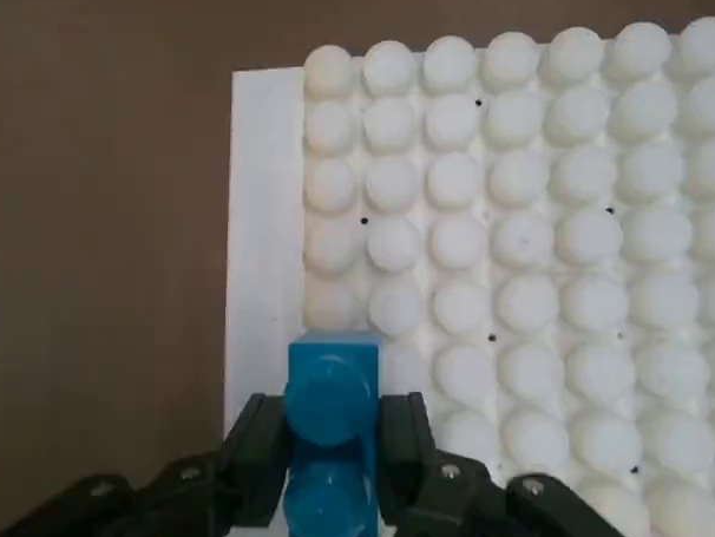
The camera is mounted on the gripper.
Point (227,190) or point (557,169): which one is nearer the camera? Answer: Point (557,169)
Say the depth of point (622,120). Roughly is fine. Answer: About 0.22 meters
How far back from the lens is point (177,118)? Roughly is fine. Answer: About 0.28 meters
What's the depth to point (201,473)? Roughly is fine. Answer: About 0.10 meters
